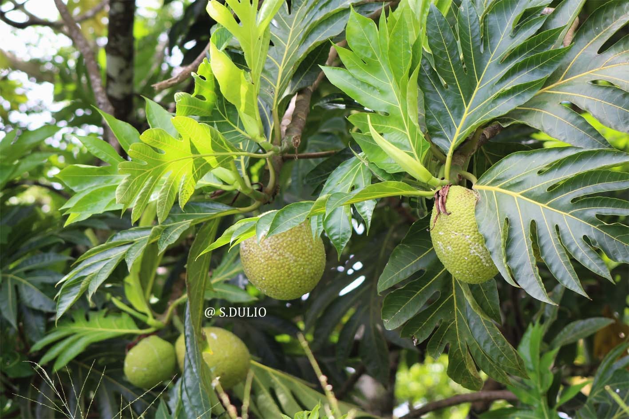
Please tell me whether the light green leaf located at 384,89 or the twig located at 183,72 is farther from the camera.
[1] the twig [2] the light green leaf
1

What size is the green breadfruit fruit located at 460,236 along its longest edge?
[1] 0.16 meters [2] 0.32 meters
1

